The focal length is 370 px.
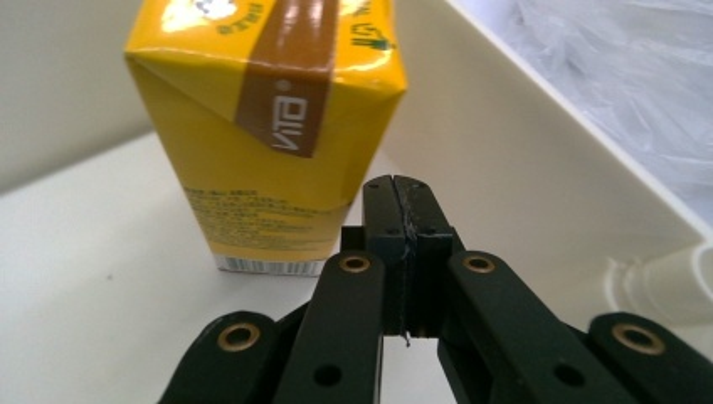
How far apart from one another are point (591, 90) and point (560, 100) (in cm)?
12.3

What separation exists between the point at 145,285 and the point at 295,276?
56 millimetres

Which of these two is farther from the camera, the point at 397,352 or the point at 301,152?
the point at 397,352

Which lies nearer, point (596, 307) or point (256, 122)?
point (256, 122)

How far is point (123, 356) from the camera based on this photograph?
126 millimetres

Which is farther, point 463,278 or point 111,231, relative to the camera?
point 111,231

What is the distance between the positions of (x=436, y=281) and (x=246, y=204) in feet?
0.161

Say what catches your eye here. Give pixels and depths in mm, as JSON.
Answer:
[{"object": "carton", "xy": [271, 118], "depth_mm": 61}]

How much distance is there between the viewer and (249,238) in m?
0.111

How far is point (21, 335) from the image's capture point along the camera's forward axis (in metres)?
0.125

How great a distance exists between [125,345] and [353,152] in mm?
116

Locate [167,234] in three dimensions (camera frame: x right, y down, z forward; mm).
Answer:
(-76, 13, 147)

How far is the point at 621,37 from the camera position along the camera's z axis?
7.20 inches

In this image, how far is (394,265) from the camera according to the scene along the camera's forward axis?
0.262 ft

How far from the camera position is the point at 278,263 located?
5.13 inches

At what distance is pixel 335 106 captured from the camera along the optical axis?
5.9 centimetres

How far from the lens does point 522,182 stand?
4.97 inches

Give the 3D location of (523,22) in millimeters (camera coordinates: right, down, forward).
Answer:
(106, -114, 231)
